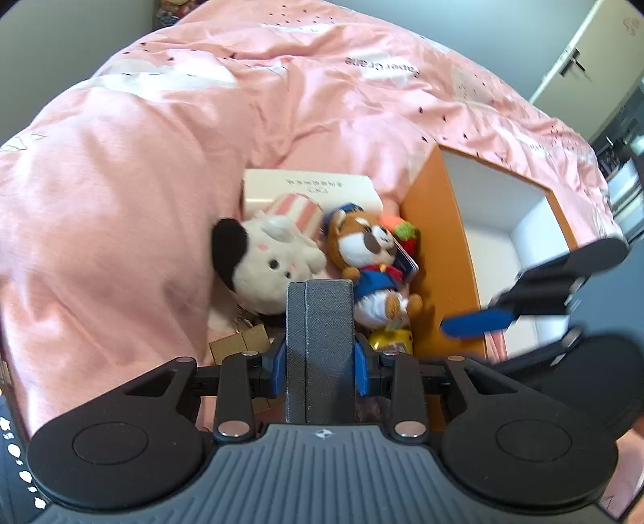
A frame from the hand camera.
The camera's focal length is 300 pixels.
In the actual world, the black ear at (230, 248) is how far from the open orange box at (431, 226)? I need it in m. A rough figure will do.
0.21 m
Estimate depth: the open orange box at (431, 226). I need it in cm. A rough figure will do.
31 cm
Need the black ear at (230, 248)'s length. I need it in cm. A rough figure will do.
5 cm
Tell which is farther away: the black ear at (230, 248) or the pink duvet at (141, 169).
the black ear
